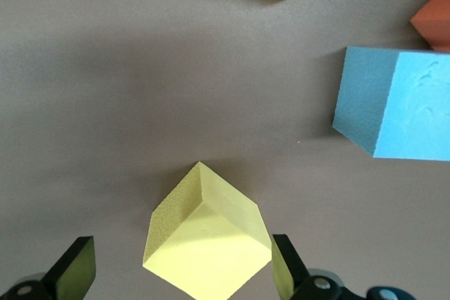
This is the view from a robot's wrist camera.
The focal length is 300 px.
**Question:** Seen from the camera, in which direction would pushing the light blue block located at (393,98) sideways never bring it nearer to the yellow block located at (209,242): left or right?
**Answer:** right

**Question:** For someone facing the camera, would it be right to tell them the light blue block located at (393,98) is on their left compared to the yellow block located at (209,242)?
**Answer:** yes

